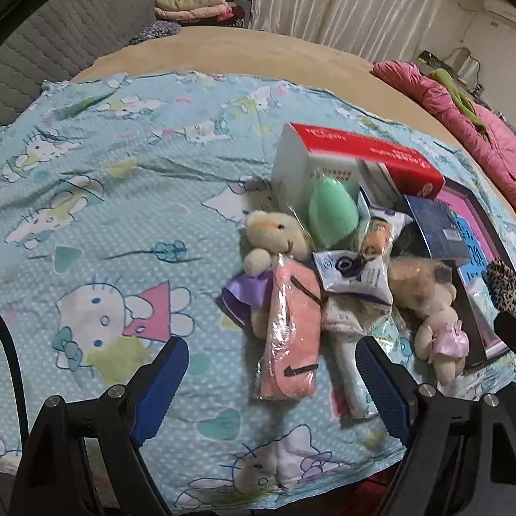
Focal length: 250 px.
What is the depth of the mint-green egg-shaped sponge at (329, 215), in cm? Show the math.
True size ≈ 4.4 cm
Edges: (313, 190), (344, 237)
Size in pixels = √((344 - 313)² + (237 - 190)²) = 56 px
Depth = focal length · true size / size in pixels = 250 · 4.4 / 56 = 19.6 cm
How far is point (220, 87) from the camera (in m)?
0.380
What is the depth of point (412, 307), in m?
0.183
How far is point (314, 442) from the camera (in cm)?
14.8
